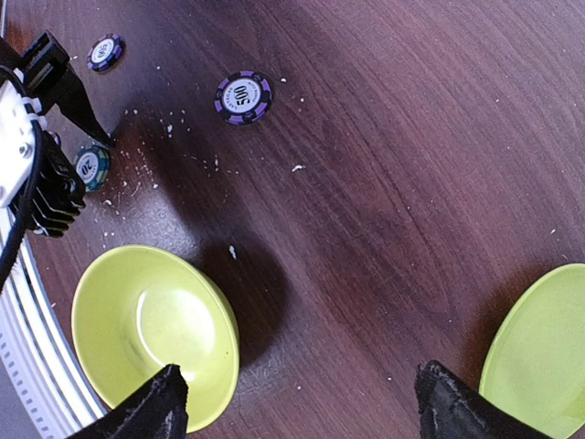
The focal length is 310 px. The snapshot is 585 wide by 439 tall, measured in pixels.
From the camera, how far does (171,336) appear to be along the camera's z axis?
188 mm

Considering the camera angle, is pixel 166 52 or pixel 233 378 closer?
pixel 233 378

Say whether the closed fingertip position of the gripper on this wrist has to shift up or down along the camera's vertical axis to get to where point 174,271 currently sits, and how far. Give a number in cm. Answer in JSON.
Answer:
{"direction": "up", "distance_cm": 2.3}

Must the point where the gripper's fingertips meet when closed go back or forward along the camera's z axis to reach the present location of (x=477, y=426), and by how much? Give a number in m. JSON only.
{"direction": "back", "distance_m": 0.039}

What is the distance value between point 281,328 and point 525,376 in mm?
186

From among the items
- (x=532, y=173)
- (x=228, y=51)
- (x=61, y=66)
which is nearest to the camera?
(x=61, y=66)

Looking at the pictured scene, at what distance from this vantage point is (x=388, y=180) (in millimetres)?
193

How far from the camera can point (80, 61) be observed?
233 mm

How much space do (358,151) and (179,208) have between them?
0.13 meters

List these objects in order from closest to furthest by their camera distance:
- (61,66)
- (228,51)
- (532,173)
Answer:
1. (61,66)
2. (532,173)
3. (228,51)

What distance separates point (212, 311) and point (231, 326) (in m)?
0.04

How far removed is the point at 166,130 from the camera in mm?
212

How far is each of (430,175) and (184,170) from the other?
169 millimetres

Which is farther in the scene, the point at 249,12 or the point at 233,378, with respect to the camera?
the point at 249,12

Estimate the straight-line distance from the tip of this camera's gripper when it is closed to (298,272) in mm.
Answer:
103

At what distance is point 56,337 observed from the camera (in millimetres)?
208

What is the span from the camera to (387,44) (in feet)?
0.66

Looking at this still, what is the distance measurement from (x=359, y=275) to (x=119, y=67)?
265mm

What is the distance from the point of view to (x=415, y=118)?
0.640 feet

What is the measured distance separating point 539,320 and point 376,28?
25.0 cm

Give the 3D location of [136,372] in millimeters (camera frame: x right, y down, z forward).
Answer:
(-111, 108, 177)

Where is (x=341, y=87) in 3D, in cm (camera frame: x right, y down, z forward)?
(3.1, -9.1, 20.2)

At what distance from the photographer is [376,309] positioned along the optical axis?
186 mm

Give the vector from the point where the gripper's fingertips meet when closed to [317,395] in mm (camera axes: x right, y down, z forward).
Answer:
(12, 65, 92)

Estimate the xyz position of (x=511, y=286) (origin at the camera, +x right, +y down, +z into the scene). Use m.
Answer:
(0.150, 0.048, 0.177)

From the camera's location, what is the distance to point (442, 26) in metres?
0.20

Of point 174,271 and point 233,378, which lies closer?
point 233,378
